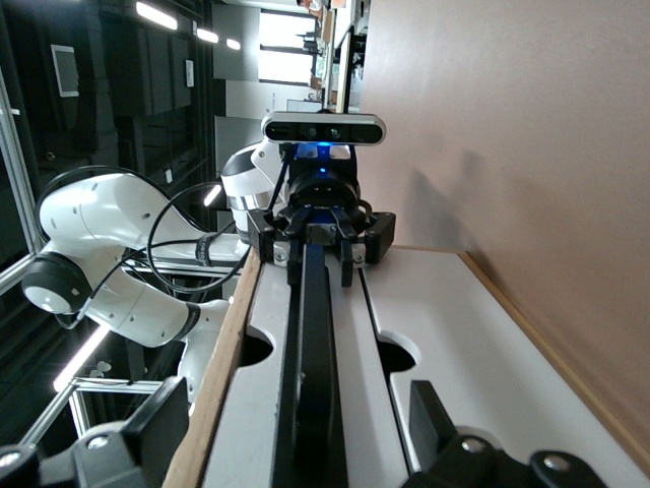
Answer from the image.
How far must the end effector travel sideways and vertically to aim directly at the bar seen at (x=313, y=336) in centimeters? Answer: Right: 0.5 cm, up: 2.0 cm.
How far forward until the jaws are level with the bar seen at (x=313, y=336) in centimeters? Answer: 0.9 cm.
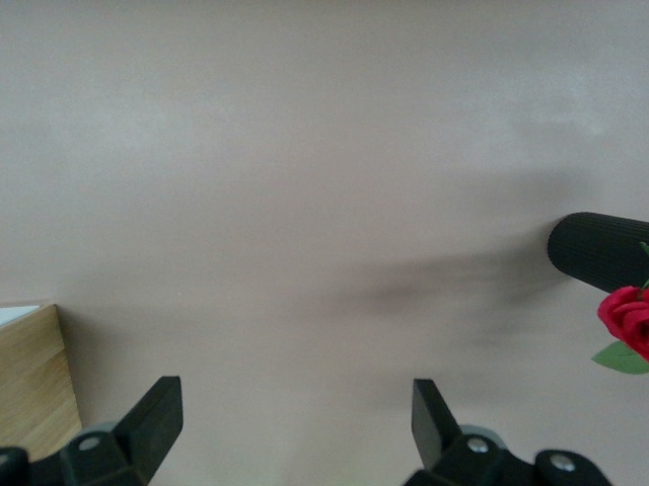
How far must the end effector travel sideways and vertically to aim directly at the red rose seen at (x=629, y=315) in centimeters? Answer: Right: 18.7 cm, up: 1.1 cm.
How far forward until the jaws are level with the red rose seen at (x=629, y=315) in centimeters? Answer: 6.1 cm.
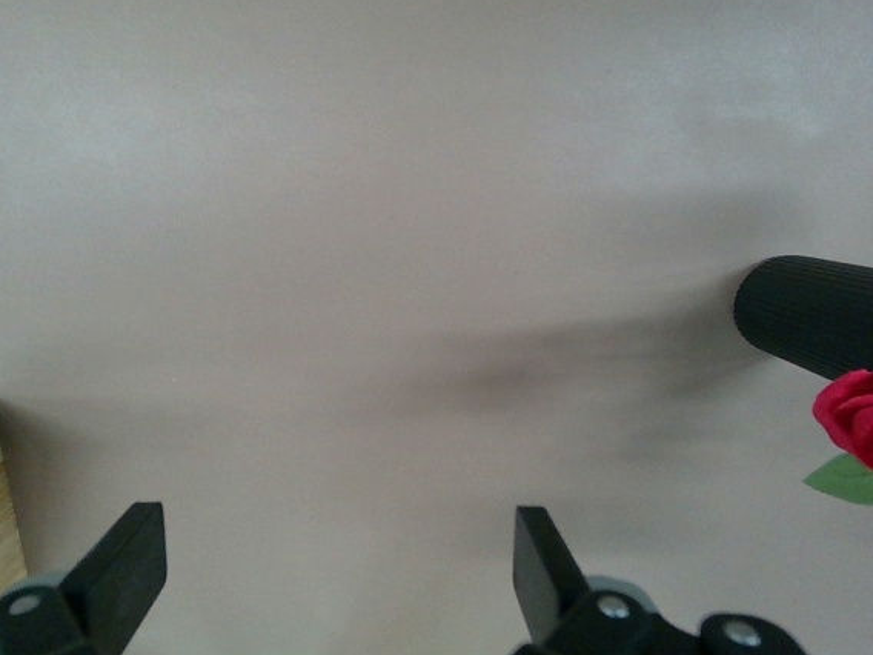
How far must the end effector travel sideways and vertically to aim directly at the red flower seen at (x=850, y=411) in centimeters? Answer: Right: 19.3 cm, up: 1.0 cm.
How far forward until the jaws are level with the red flower seen at (x=850, y=411) in centimeters? Answer: 6.5 cm.
